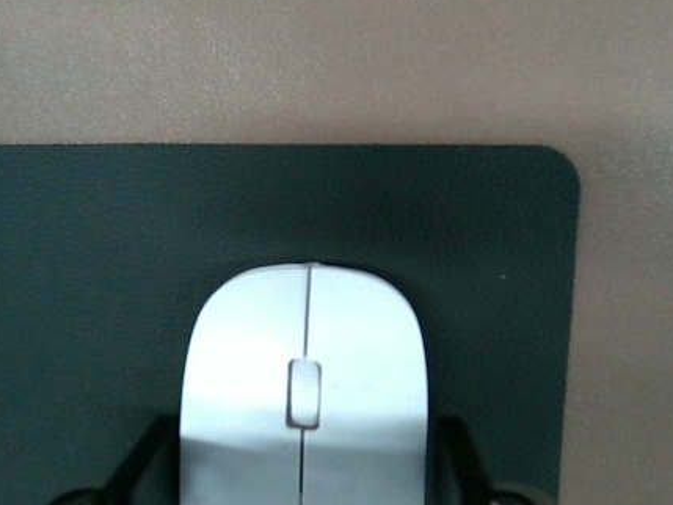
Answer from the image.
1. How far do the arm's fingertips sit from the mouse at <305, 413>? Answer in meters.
0.031 m.
